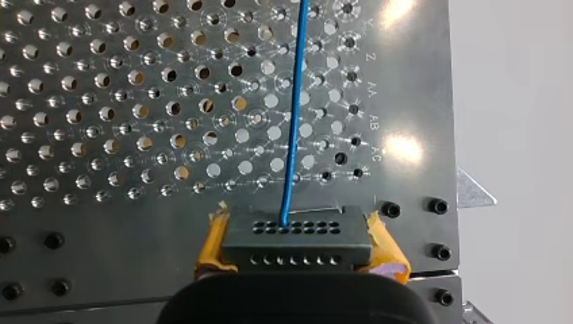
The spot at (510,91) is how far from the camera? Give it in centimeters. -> 27.2
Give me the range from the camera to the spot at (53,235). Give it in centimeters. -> 25.2
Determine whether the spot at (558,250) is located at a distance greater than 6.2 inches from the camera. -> Yes
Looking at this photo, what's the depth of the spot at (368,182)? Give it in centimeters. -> 25.7
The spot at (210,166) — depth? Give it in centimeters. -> 25.3
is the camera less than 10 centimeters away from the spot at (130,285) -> No
